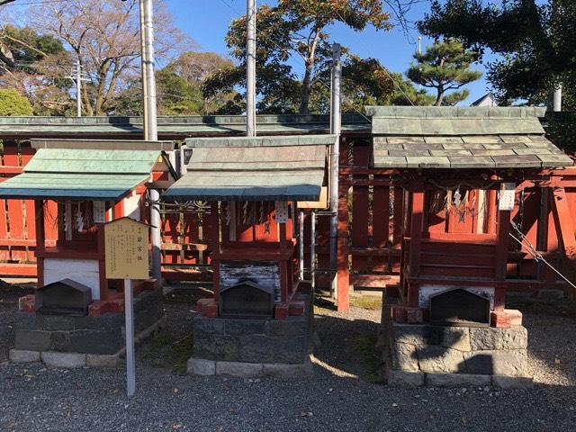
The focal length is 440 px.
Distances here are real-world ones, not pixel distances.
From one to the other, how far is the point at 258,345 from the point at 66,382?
219cm

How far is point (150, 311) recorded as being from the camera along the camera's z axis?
20.5 ft

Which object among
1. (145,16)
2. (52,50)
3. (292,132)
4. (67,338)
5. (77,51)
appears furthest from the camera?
(52,50)

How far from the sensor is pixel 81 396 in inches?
182

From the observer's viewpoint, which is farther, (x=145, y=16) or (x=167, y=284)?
(x=167, y=284)

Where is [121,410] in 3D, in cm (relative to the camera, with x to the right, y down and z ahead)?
(-162, 190, 430)

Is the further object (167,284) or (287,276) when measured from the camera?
(167,284)

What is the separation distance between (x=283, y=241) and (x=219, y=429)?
2.06m

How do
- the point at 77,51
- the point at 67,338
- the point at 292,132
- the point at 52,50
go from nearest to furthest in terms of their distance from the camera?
1. the point at 67,338
2. the point at 292,132
3. the point at 77,51
4. the point at 52,50

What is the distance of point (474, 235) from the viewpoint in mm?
5312

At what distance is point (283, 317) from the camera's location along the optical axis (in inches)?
200

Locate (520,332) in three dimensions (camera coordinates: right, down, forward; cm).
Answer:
(252, 126, 478)

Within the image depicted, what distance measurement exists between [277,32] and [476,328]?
10281 millimetres

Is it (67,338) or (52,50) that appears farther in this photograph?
(52,50)

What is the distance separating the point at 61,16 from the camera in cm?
2194

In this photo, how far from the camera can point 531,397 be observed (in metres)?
4.55

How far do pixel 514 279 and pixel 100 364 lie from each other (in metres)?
6.64

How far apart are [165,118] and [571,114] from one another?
7.28m

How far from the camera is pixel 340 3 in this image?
11156 mm

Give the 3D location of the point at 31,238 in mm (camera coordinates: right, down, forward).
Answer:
(-5030, 449, 8633)

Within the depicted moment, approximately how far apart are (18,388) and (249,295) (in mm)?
2673

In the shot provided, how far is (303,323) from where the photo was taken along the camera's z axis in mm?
5055

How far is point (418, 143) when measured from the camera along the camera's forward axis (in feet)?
16.5
